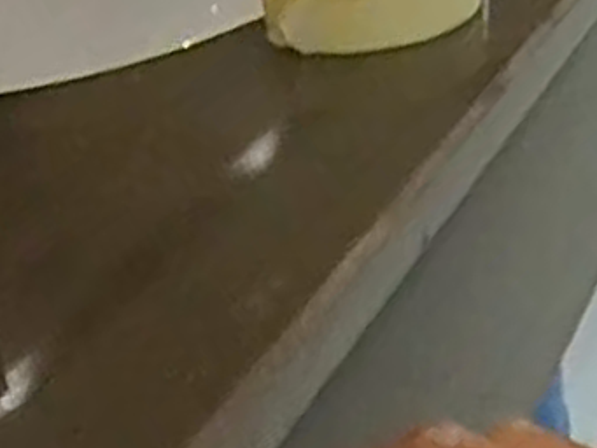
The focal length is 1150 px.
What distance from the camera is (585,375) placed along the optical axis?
57.75 inches

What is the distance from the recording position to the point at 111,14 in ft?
2.598

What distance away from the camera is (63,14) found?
786 mm

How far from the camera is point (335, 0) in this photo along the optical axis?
45.9 centimetres

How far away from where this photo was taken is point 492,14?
2.100ft

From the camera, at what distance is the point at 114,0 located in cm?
79.6

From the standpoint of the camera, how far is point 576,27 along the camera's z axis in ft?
1.534

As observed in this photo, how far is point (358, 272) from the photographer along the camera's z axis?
12.41 inches

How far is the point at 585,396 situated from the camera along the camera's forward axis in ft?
4.819
